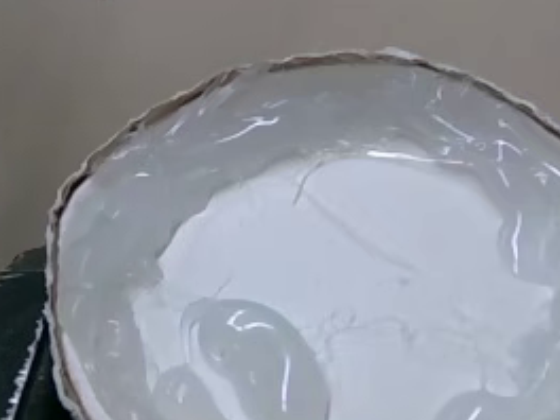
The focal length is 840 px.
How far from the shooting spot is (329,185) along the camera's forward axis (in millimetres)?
81

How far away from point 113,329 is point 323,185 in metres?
0.024

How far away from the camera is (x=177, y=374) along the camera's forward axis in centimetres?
6.9

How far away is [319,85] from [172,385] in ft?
0.113

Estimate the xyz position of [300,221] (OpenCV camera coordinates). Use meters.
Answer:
(0.002, 0.001, 0.079)

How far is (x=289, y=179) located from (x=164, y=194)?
0.47 inches

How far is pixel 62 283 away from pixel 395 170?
1.29 inches

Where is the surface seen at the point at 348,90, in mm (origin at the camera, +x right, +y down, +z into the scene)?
(7, -12, 85)

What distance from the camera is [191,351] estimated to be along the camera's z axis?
7.1 centimetres

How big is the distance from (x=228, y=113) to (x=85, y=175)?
1.5cm

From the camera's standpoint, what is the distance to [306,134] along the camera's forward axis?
0.083 metres

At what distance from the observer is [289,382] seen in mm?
70

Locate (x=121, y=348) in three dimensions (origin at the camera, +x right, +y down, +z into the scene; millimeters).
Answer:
(-13, 12, 70)

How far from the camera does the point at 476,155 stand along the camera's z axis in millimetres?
81

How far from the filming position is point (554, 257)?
0.074 metres

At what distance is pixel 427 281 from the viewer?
0.248 feet

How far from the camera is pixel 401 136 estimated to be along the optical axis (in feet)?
0.272
